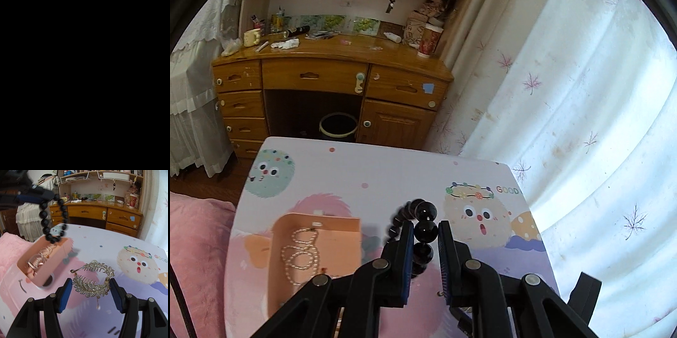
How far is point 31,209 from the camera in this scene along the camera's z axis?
1.039m

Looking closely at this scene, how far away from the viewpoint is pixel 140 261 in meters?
0.232

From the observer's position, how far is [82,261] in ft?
0.832

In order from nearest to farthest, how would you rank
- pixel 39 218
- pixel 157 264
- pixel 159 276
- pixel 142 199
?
pixel 159 276, pixel 157 264, pixel 142 199, pixel 39 218

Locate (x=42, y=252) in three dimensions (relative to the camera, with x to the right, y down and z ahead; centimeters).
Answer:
(-16.8, -0.7, 29.5)

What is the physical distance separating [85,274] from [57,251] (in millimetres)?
105

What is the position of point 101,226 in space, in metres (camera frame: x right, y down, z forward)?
(0.189, -0.318, 0.860)

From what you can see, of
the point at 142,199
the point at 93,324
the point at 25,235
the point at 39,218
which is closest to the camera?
the point at 93,324

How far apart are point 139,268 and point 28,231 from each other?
1.909 m

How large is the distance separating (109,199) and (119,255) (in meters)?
1.176

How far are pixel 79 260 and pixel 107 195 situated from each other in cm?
124.0

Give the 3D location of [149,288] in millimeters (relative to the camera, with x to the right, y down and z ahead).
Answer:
(187, 97, 158)

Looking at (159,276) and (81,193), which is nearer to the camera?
(159,276)

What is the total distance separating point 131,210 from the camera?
573 mm

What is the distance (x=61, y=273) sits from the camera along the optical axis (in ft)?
0.737

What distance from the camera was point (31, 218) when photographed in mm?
1160

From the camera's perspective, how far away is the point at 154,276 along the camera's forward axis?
181 millimetres

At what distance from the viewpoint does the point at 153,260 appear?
22.9 centimetres

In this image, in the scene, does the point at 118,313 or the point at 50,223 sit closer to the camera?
the point at 118,313

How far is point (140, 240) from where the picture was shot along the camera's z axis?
32.7cm

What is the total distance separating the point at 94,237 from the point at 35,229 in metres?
1.432

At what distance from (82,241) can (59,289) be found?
25.8cm

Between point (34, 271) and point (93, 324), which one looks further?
point (34, 271)
